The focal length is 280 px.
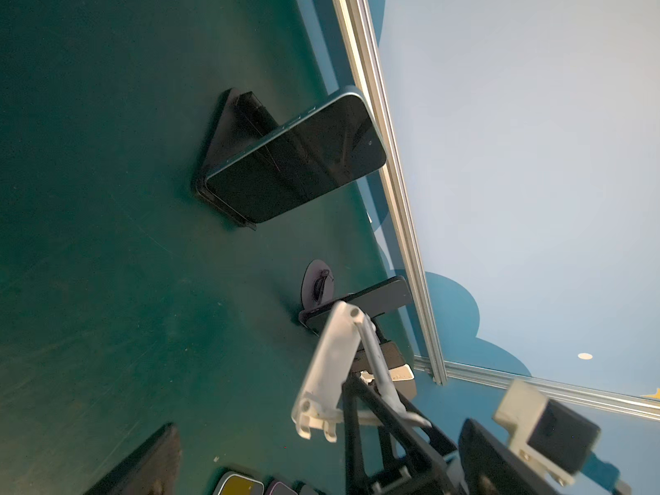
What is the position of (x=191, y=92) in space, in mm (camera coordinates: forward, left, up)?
(252, 124, 127)

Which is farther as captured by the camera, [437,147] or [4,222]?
[437,147]

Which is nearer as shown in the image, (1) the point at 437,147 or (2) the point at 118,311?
(2) the point at 118,311

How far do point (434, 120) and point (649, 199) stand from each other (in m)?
0.300

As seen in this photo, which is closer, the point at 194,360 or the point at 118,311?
the point at 118,311

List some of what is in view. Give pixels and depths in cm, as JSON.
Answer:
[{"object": "black wedge phone stand", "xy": [230, 128], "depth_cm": 27.6}, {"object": "dark phone", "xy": [298, 163], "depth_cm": 22.4}, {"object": "empty white folding stand", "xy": [328, 364], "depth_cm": 24.0}]

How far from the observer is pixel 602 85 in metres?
0.343

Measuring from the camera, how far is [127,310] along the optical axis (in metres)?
0.199

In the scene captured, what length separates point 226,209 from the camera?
0.266 metres

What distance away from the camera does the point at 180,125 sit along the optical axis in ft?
0.795

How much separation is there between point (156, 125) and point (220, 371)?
0.698 ft

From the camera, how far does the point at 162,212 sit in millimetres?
225

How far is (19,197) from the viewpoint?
15.7 cm

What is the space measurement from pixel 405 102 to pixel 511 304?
0.458m

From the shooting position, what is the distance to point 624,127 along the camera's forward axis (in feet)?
1.178

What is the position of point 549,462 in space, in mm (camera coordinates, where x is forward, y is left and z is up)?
(140, -115, -105)

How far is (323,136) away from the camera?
20.6 centimetres

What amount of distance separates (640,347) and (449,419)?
43.9 centimetres
